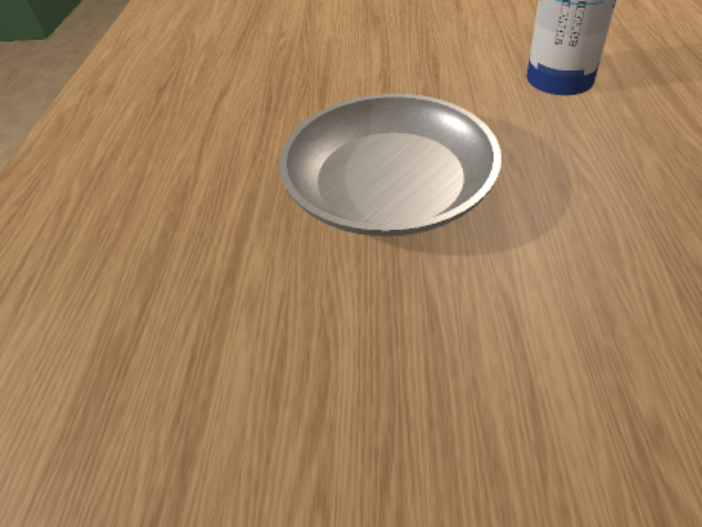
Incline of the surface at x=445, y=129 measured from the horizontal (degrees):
40 degrees
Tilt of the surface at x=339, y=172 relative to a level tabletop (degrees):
0 degrees
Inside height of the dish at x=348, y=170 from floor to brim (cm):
2 centimetres
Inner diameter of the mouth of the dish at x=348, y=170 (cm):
12 centimetres
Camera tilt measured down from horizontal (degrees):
48 degrees
